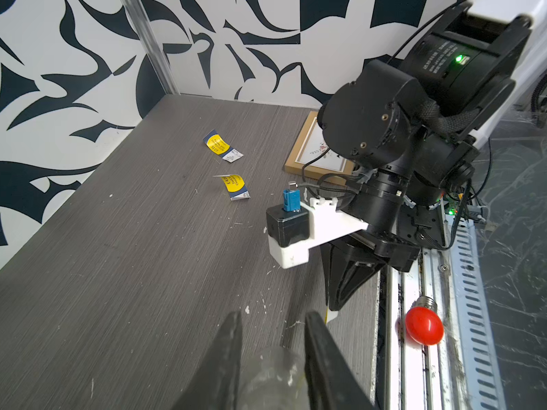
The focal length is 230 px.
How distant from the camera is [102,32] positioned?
1.889ft

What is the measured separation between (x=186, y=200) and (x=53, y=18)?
0.470 metres

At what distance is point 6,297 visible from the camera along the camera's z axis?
429mm

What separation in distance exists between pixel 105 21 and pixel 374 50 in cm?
69.6

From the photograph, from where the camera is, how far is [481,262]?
0.378 meters

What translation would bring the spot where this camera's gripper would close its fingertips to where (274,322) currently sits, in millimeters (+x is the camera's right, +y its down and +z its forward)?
(2, 122, 263)

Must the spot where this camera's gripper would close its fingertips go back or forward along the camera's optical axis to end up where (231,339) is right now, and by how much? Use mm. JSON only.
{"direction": "back", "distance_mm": 23}

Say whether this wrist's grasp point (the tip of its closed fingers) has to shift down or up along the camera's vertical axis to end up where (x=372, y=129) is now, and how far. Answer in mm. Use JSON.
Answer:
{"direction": "up", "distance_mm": 97}

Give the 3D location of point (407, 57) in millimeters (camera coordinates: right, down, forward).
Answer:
(128, -132, 218)

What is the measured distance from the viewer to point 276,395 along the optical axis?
0.980 ft

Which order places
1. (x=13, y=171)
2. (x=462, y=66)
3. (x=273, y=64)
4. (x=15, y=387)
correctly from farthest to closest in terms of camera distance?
1. (x=273, y=64)
2. (x=13, y=171)
3. (x=15, y=387)
4. (x=462, y=66)

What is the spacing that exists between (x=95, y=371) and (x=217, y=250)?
24.0 centimetres

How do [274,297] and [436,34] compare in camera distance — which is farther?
[274,297]

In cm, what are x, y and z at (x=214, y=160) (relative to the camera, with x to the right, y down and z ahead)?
(-14.9, -10.5, 57.2)

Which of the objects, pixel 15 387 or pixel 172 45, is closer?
pixel 15 387

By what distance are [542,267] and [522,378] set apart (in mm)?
168

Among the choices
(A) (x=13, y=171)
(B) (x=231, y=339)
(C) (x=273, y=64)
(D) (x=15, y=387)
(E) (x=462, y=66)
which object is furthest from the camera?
(C) (x=273, y=64)

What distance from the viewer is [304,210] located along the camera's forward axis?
20.3cm

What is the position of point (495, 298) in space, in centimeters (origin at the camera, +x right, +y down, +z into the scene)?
(32.8, 12.9, 34.9)

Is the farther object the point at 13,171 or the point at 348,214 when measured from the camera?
the point at 13,171

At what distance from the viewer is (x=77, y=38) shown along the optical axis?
0.529m

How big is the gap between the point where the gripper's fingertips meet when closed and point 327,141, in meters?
0.137

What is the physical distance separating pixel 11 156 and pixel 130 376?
0.483 m

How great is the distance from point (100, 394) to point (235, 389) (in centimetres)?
41.5

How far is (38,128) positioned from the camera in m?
0.495

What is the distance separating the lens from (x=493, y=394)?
0.966 feet

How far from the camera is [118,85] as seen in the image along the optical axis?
0.642m
